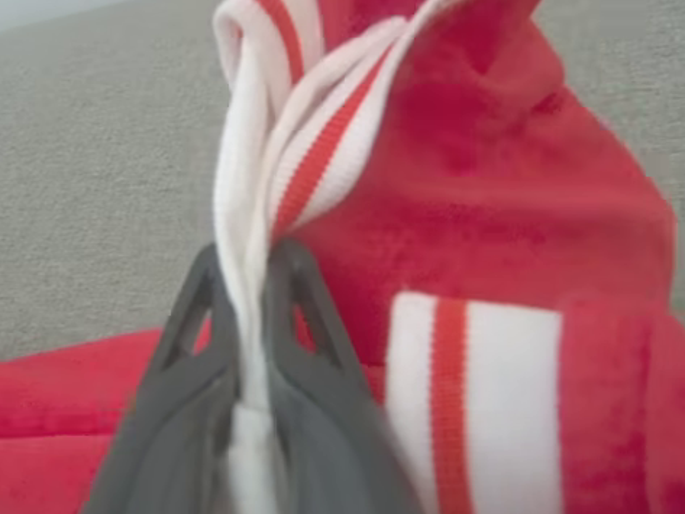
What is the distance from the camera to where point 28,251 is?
1.014ft

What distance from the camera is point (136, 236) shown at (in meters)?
0.295

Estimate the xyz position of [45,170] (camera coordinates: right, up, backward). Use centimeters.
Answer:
(-14.8, 4.4, -34.3)

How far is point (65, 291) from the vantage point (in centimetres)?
28.8

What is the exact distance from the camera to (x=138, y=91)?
364 millimetres

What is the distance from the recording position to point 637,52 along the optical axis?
0.925 ft

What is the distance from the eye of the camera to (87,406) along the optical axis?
0.745 feet

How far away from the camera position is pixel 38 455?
20.8 centimetres

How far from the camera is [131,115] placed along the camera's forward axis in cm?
35.2

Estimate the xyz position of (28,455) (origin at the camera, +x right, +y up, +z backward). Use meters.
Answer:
(-0.095, -0.060, -0.209)

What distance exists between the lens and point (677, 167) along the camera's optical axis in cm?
24.5

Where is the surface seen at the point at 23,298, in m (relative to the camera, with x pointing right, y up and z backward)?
(-0.135, -0.018, -0.292)
